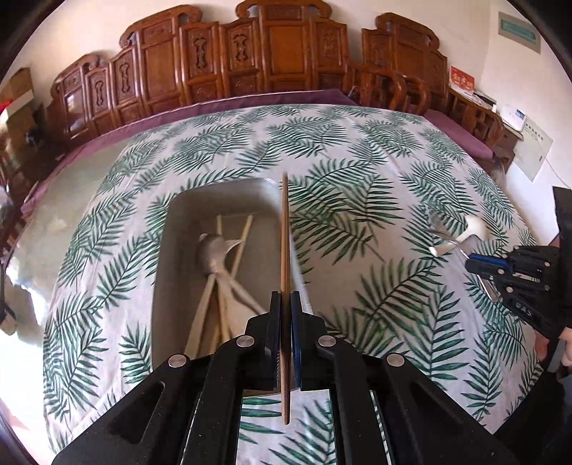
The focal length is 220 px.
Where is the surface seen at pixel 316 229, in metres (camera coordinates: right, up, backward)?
(0.037, 0.017, -0.262)

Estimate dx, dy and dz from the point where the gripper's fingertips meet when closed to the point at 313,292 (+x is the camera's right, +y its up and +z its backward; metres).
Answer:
(0.028, -0.013, -0.084)

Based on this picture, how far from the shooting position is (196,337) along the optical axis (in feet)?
0.59

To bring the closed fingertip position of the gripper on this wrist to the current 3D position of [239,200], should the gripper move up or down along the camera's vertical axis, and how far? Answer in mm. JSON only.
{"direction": "up", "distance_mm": 86}

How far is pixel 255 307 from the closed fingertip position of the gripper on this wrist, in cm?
7.9

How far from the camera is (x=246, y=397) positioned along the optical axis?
0.498ft

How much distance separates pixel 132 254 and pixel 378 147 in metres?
0.47

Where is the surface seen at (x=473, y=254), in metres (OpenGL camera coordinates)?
(0.213, -0.012, -0.183)

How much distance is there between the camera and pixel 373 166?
0.35 metres

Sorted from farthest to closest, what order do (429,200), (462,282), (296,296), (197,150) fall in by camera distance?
(197,150)
(429,200)
(462,282)
(296,296)

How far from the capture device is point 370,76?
71.4cm

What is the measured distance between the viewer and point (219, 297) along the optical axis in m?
0.21

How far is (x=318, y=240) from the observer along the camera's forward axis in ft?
0.83

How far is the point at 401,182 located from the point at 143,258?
40.3 centimetres

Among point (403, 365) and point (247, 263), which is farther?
point (247, 263)

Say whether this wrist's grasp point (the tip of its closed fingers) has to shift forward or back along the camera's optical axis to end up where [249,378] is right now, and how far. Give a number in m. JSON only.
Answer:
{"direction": "back", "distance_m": 0.065}

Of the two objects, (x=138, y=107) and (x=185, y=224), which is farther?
(x=138, y=107)

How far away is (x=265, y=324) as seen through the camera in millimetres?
91

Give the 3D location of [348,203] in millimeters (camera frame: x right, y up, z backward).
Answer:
(85, 55, -290)

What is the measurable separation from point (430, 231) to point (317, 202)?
167 mm

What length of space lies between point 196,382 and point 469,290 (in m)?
0.30

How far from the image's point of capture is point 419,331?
7.18 inches

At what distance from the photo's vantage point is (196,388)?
0.06m

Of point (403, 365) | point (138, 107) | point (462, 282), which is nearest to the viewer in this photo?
point (403, 365)

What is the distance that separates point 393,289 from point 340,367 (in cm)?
17.9

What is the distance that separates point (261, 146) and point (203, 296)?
30.0cm
